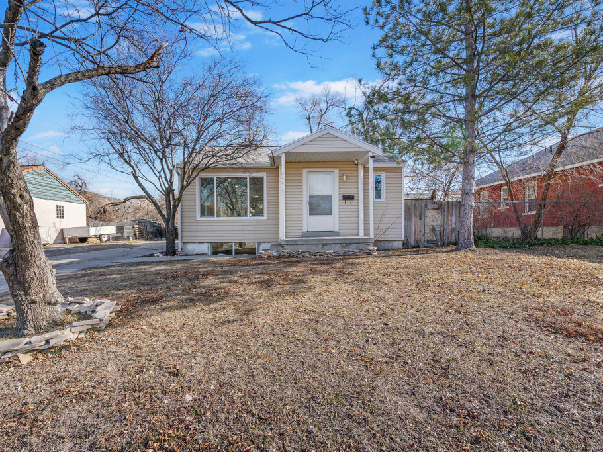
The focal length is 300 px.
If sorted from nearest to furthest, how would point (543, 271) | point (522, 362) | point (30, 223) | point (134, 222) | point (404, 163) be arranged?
1. point (522, 362)
2. point (30, 223)
3. point (543, 271)
4. point (404, 163)
5. point (134, 222)

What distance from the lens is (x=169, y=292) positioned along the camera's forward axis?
4.93 meters

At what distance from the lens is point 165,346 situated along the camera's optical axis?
301cm

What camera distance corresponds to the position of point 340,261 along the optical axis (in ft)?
24.7

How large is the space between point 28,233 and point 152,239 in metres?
21.6

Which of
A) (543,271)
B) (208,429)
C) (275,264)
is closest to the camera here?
(208,429)

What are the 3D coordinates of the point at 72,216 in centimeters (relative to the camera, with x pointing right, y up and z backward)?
(-1433, 59, -1949)

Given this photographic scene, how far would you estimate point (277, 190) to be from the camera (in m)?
10.1

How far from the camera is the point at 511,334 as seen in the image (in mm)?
2969

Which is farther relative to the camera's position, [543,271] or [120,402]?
[543,271]

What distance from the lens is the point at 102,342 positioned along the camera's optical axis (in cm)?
317

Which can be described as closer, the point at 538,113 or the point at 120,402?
the point at 120,402

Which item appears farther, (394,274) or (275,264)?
(275,264)

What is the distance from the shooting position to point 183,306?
13.8 ft

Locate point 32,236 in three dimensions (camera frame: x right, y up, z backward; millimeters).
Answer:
(-2810, -110, -3269)

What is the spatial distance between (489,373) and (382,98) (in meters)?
7.05

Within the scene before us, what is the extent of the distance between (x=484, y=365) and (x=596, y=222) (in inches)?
435

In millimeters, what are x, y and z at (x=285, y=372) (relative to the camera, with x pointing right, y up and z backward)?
(-125, -1197, -2478)

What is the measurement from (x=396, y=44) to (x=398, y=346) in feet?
24.9

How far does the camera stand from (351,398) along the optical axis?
2.12 meters

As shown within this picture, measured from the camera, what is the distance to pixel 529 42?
20.2 feet

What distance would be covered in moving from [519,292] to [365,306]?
7.75 ft

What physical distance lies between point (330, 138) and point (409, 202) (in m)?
4.18
